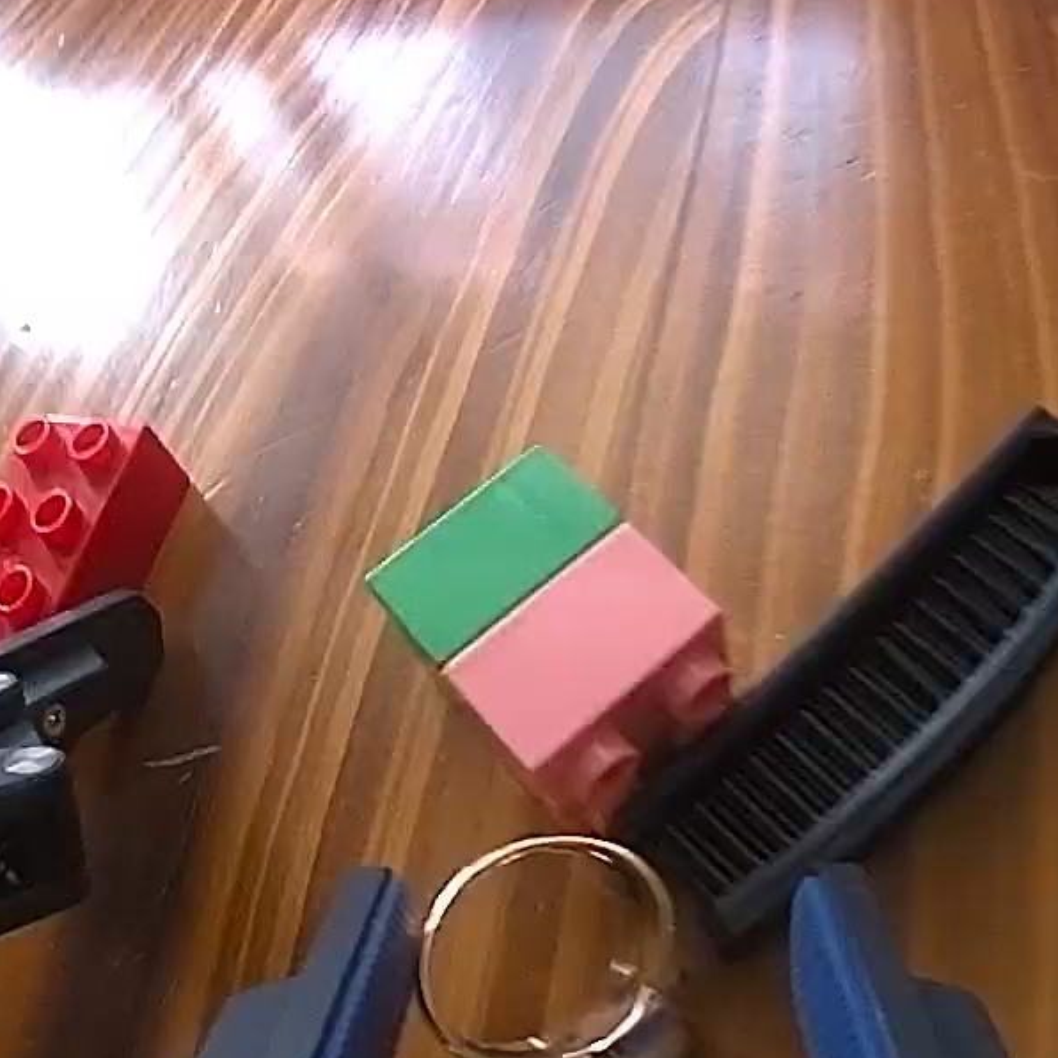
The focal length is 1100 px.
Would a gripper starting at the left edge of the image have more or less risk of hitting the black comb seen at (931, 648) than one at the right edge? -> Less.
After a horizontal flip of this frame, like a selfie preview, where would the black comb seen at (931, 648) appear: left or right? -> Left.
